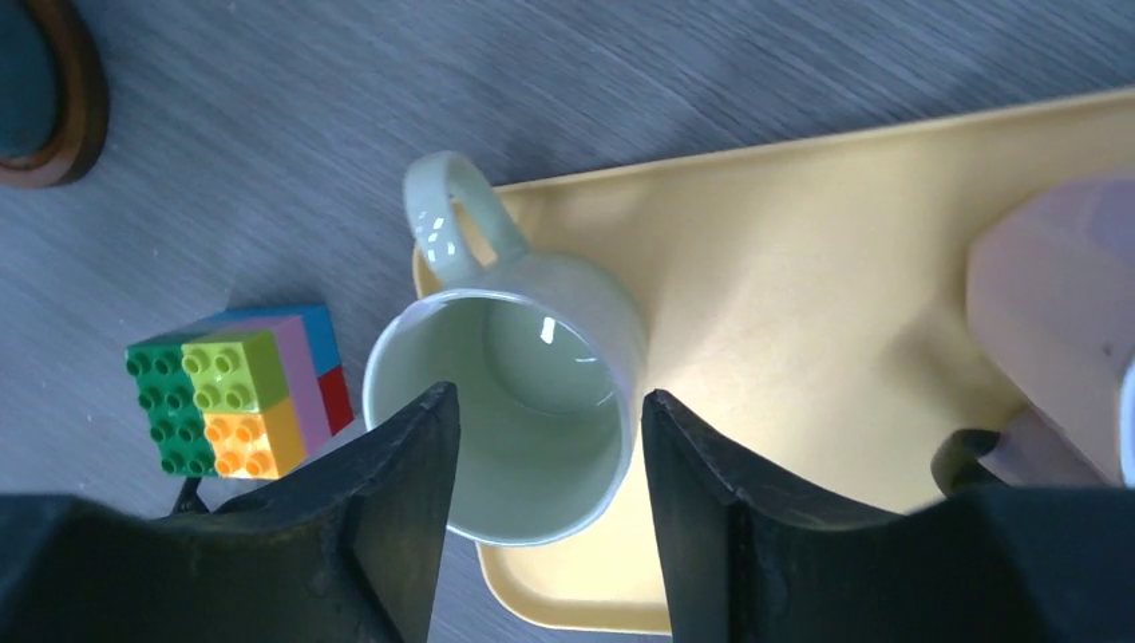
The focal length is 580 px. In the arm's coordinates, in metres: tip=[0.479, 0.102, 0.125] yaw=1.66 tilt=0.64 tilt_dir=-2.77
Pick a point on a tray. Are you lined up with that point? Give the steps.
Tray: pixel (782, 248)
Spot straight below the gripper: (604, 307)
Offset right in the picture ~ 0.071 m
Offset up in the picture ~ 0.028 m
Picture right, in the arm's axes = (cos(yaw), sin(yaw)) = (cos(1.66), sin(1.66)) = (-0.089, 0.996)
Picture up, in the arm's axes = (-sin(yaw), cos(yaw)) = (-0.996, -0.089)
Move = offset right * picture right + offset up * picture up = 0.071 * (-0.089, 0.996) + 0.028 * (-0.996, -0.089) = (-0.034, 0.068) m
Goal = tip + move = (0.479, 0.102) + (-0.034, 0.068) = (0.445, 0.170) m
Length of the move = sqrt((-0.034)**2 + 0.068**2) = 0.076 m
Lined up (within 0.02 m)? 0.076 >= 0.02, so no
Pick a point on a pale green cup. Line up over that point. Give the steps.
Pale green cup: pixel (526, 334)
Spot straight below the gripper: (604, 307)
Offset right in the picture ~ -0.033 m
Offset up in the picture ~ -0.012 m
Picture right, in the arm's axes = (cos(yaw), sin(yaw)) = (cos(1.66), sin(1.66)) = (-0.089, 0.996)
Picture up, in the arm's axes = (-sin(yaw), cos(yaw)) = (-0.996, -0.089)
Move = offset right * picture right + offset up * picture up = -0.033 * (-0.089, 0.996) + (-0.012) * (-0.996, -0.089) = (0.015, -0.032) m
Goal = tip + move = (0.479, 0.102) + (0.015, -0.032) = (0.494, 0.070) m
Length of the move = sqrt(0.015**2 + (-0.032)**2) = 0.035 m
Lined up to begin with (within 0.02 m)? 0.035 >= 0.02, so no
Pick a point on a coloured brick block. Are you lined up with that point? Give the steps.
Coloured brick block: pixel (253, 438)
Spot straight below the gripper: (604, 307)
Offset right in the picture ~ -0.141 m
Offset up in the picture ~ -0.052 m
Picture right, in the arm's axes = (cos(yaw), sin(yaw)) = (cos(1.66), sin(1.66)) = (-0.089, 0.996)
Picture up, in the arm's axes = (-sin(yaw), cos(yaw)) = (-0.996, -0.089)
Move = offset right * picture right + offset up * picture up = -0.141 * (-0.089, 0.996) + (-0.052) * (-0.996, -0.089) = (0.064, -0.136) m
Goal = tip + move = (0.479, 0.102) + (0.064, -0.136) = (0.543, -0.034) m
Length of the move = sqrt(0.064**2 + (-0.136)**2) = 0.150 m
Lined up (within 0.02 m)? 0.150 >= 0.02, so no
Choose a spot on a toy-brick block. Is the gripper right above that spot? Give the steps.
Toy-brick block: pixel (230, 362)
Spot straight below the gripper: (604, 307)
Offset right in the picture ~ -0.144 m
Offset up in the picture ~ -0.016 m
Picture right, in the arm's axes = (cos(yaw), sin(yaw)) = (cos(1.66), sin(1.66)) = (-0.089, 0.996)
Picture up, in the arm's axes = (-sin(yaw), cos(yaw)) = (-0.996, -0.089)
Move = offset right * picture right + offset up * picture up = -0.144 * (-0.089, 0.996) + (-0.016) * (-0.996, -0.089) = (0.029, -0.142) m
Goal = tip + move = (0.479, 0.102) + (0.029, -0.142) = (0.508, -0.040) m
Length of the move = sqrt(0.029**2 + (-0.142)**2) = 0.145 m
Lined up (within 0.02 m)? 0.145 >= 0.02, so no
